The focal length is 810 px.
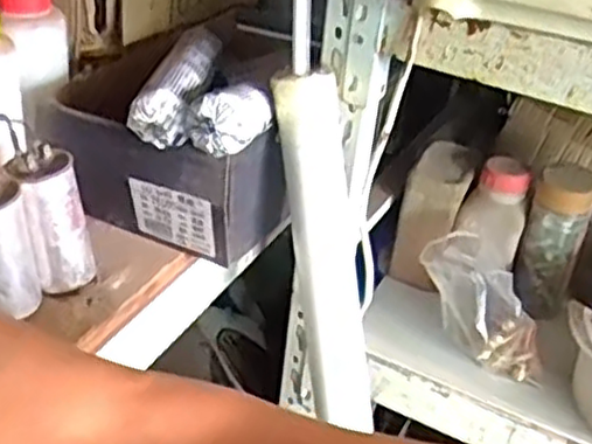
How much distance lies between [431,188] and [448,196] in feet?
0.07

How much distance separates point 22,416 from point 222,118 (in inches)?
13.41

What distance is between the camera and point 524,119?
90.1cm

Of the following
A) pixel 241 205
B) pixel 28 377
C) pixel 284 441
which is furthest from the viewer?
pixel 241 205

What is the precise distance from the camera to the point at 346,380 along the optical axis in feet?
2.37

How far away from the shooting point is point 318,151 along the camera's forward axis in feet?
2.20

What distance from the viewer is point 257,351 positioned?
1326 millimetres

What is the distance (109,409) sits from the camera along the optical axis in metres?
0.30

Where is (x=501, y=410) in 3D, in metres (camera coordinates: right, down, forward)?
(0.195, 0.179, 0.771)

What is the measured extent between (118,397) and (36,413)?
2.9 cm

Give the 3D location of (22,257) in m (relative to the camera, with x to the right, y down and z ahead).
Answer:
(-0.202, 0.026, 0.603)

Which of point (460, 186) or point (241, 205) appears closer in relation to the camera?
point (241, 205)

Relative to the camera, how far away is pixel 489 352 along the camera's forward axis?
2.580 ft

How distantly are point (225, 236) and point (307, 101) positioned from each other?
0.13m

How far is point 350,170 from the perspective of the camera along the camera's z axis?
0.70 m

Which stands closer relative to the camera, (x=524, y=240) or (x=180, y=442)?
(x=180, y=442)

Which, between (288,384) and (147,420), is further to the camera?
(288,384)

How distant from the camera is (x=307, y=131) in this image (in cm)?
66.0

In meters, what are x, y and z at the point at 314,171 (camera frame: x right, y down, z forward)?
(0.016, -0.042, 0.678)

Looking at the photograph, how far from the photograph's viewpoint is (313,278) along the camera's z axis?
70.0 cm

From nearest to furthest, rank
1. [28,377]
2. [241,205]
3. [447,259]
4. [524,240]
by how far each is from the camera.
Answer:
[28,377] < [241,205] < [447,259] < [524,240]

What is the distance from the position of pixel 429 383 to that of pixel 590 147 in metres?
0.32

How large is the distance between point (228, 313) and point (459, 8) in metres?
0.84
